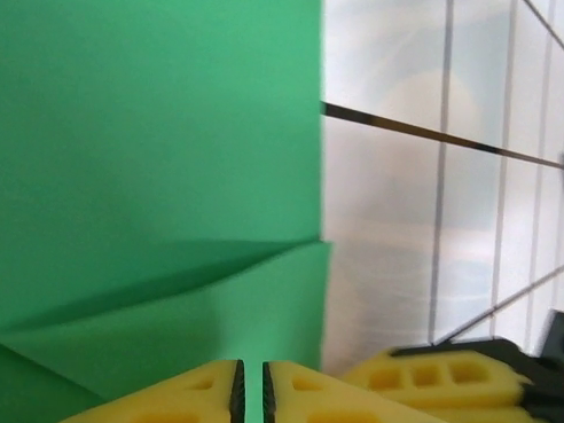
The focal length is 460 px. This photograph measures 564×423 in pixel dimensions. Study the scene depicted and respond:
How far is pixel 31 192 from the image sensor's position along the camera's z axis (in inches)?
2.98

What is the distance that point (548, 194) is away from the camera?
0.401 m

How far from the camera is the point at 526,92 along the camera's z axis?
322mm

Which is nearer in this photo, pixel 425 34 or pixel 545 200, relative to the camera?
pixel 425 34

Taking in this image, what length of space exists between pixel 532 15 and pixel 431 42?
173 mm

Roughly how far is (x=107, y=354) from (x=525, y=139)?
326 mm

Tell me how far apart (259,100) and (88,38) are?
0.155ft

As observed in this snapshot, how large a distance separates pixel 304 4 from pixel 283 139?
4.0 cm

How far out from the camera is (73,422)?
6.4cm

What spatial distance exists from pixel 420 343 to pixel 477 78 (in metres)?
0.140

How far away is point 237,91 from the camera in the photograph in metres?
0.112

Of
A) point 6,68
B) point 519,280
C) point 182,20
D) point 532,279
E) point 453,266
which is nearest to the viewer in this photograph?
point 6,68

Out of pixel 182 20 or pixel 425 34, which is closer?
pixel 182 20

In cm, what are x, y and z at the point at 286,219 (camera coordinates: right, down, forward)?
(0.1, 0.2, 13.0)

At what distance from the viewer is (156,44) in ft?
0.306

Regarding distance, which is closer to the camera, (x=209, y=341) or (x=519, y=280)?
(x=209, y=341)

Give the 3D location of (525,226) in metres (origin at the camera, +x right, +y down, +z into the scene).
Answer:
(0.179, 0.011, 0.346)

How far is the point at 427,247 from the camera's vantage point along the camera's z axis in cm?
20.9

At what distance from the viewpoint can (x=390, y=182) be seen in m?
0.178

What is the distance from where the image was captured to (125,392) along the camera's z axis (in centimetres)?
9.1

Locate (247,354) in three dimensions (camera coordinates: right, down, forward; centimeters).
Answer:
(-0.9, 3.8, 11.9)

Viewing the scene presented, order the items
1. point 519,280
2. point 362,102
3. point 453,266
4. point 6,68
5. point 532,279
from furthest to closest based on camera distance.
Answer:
point 532,279, point 519,280, point 453,266, point 362,102, point 6,68

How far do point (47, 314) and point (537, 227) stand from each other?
0.386m
